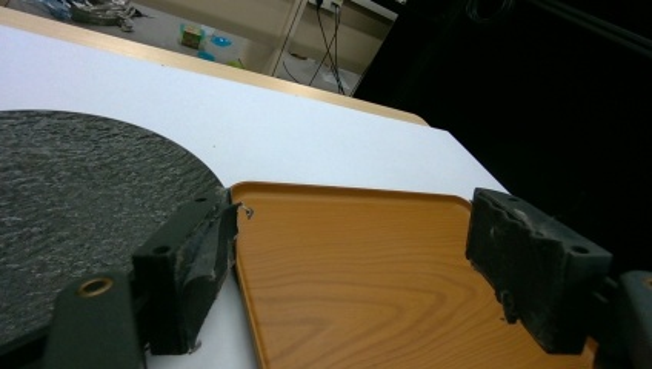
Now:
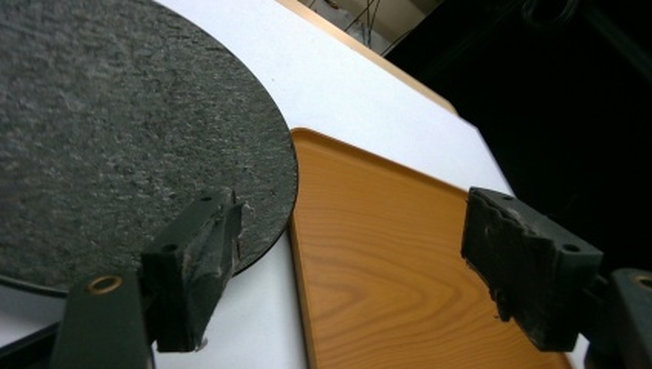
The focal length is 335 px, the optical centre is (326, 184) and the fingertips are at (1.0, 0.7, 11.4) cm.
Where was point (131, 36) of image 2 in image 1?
[64, 147]
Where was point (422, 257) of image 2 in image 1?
[394, 271]
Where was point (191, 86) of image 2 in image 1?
[126, 175]
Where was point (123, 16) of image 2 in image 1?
[55, 133]
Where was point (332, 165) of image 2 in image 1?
[282, 207]
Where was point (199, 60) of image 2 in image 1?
[131, 150]
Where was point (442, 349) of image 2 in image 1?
[426, 360]
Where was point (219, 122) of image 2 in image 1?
[156, 199]
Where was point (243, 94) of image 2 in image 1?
[177, 168]
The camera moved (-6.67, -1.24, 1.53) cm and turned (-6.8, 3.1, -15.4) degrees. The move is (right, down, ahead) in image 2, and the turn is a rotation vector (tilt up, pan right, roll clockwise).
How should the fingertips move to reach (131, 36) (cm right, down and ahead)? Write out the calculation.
Match in image 1: (64, 147)
Lens distortion: small
Corrected for the turn = (64, 147) rotated by (6.8, -3.1, 15.4) degrees = (51, 27)
Parallax in x = 51 - 131 = -80 px
Pixels from centre = 51 - 326 = -275 px
Depth = (focal length × move right - pixels from centre × move ahead) / parallax = (335 × (-6.67) - (-275) × 1.53) / (-80) = (-2234.45 - (-420.75)) / (-80) = -1813.7 / (-80) = 22.7 cm
Right of the camera ≈ -13.4 cm
Down from the camera ≈ -10.2 cm
From the fingertips = (right, down, depth) - fingertips = (-13.4, -10.2, 22.7) - (1.0, 0.7, 11.4) = (-14.4, -10.9, 11.3) cm
Between the fingers? no
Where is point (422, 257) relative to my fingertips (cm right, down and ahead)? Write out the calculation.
Match in image 1: (394, 271)
Lens distortion: small
Corrected for the turn = (394, 271) rotated by (6.8, -3.1, 15.4) degrees = (355, 242)
Parallax in x = 355 - 422 = -67 px
Pixels from centre = 355 - 326 = 29 px
Depth = (focal length × move right - pixels from centre × move ahead) / parallax = (335 × (-6.67) - 29 × 1.53) / (-67) = (-2234.45 - 44.37) / (-67) = -2278.82 / (-67) = 34.0 cm
Right of the camera = (x - centre x) × depth / focal length = (422 - 326) × 34.0 / 335 = 9.7 cm
Down from the camera = (y - centre y) × depth / focal length = (257 - 184) × 34.0 / 335 = 7.4 cm
From the fingertips = (right, down, depth) - fingertips = (9.7, 7.4, 34.0) - (1.0, 0.7, 11.4) = (8.7, 6.7, 22.6) cm
Between the fingers? no
